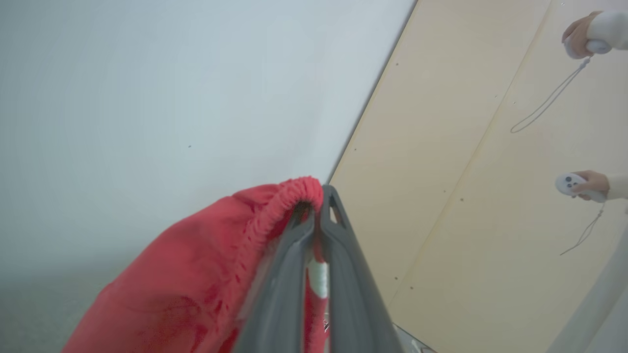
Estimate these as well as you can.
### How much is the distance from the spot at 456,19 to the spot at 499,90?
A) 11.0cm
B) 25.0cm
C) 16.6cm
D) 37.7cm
B

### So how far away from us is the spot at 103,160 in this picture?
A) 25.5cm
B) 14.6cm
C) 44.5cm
C

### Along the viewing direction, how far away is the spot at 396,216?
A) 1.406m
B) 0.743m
B

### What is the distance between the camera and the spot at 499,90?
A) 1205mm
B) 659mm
B

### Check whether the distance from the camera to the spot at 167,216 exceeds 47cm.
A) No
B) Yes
B

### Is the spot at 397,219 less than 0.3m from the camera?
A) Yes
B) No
B

